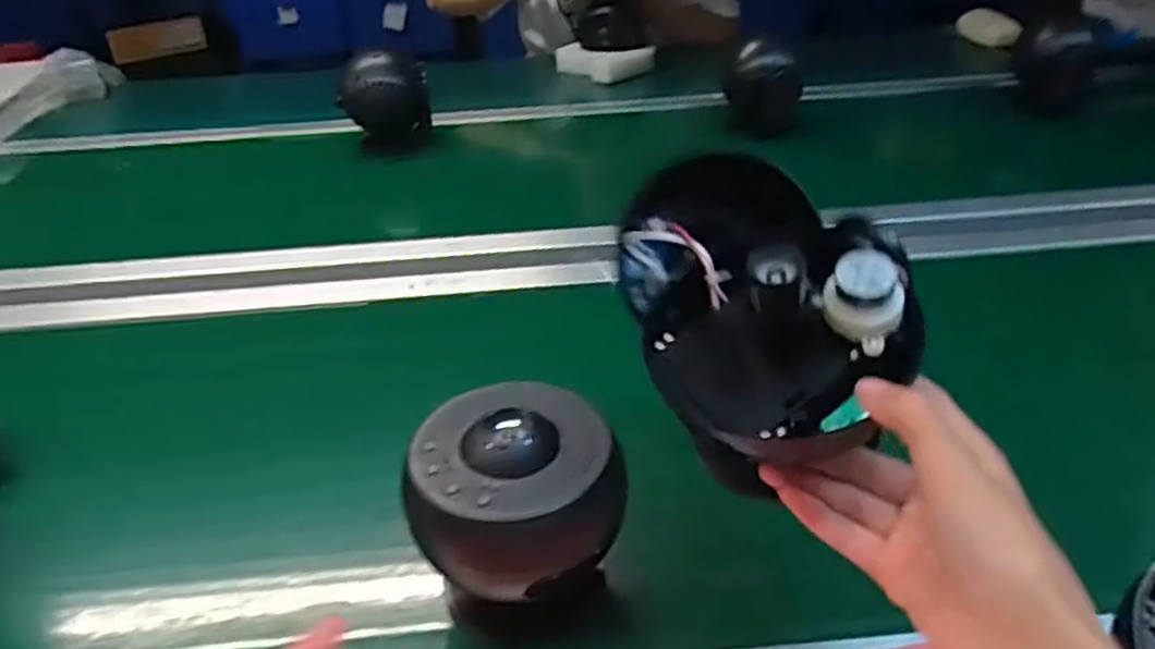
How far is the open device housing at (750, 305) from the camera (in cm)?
38.4
